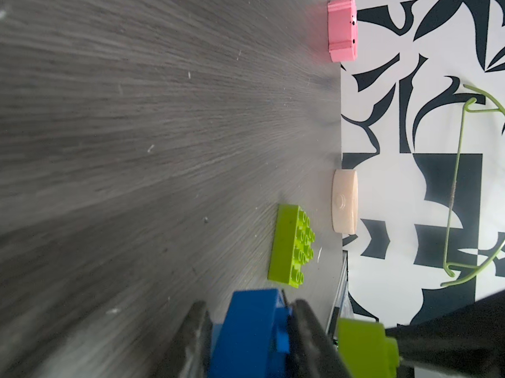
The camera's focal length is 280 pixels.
the blue brick at pixel x=248, y=330 side-to-side offset = 1 millimeter right
